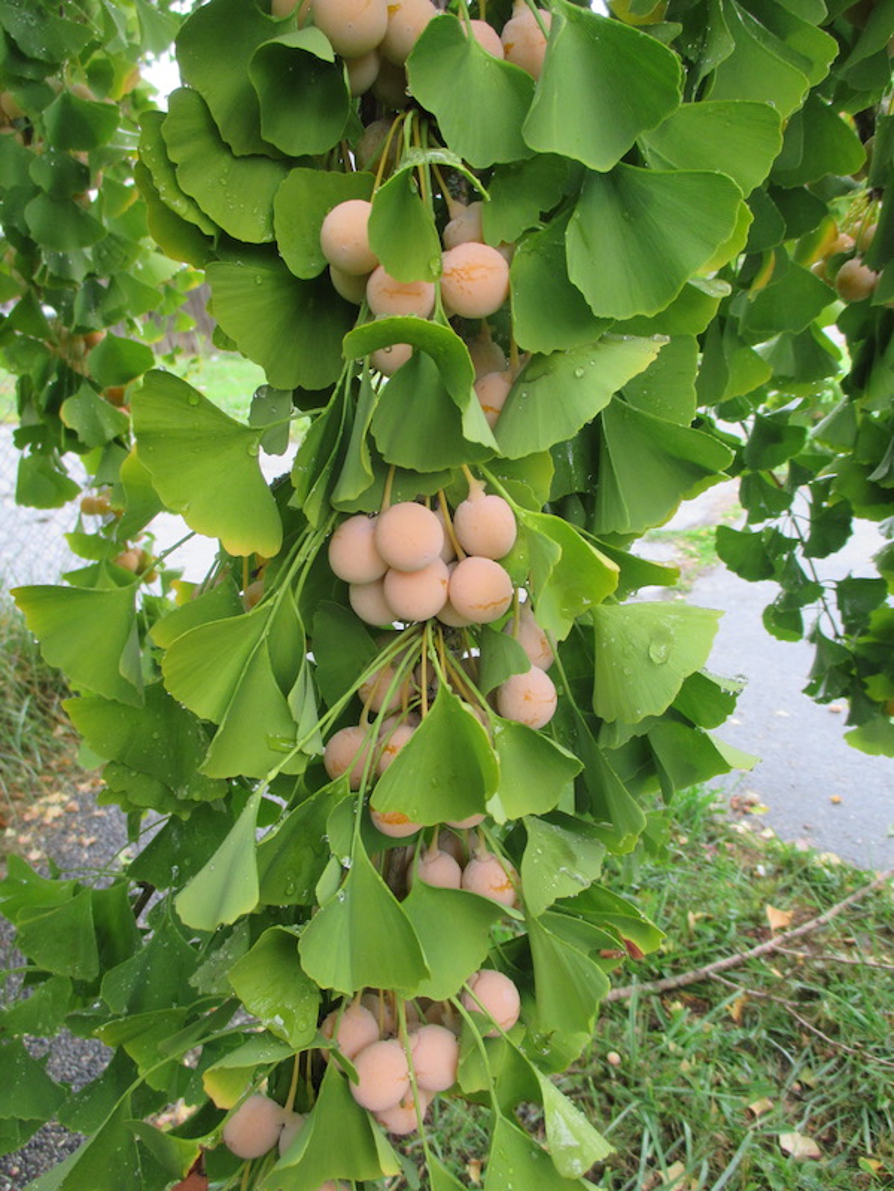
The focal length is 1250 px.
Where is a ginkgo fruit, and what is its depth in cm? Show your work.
Pixel: (474, 280)
Endpoints: (470, 240), (477, 317)
Apparent span = sqrt((477 - 470)**2 + (317 - 240)**2) = 77 px
Physical span ~ 2.4 cm
Distance from the camera = focal length * physical span / apparent span = 1250 * 2.4 / 77 = 39.0 cm
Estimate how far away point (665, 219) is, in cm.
38.5
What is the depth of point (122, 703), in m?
0.474
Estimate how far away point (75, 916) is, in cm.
56.7
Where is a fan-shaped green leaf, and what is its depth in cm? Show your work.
Pixel: (204, 465)
Endpoints: (145, 378), (271, 556)
Apparent span = sqrt((271 - 145)**2 + (556 - 378)**2) = 218 px
Physical span ~ 7.3 cm
Distance from the camera = focal length * physical span / apparent span = 1250 * 7.3 / 218 = 41.9 cm
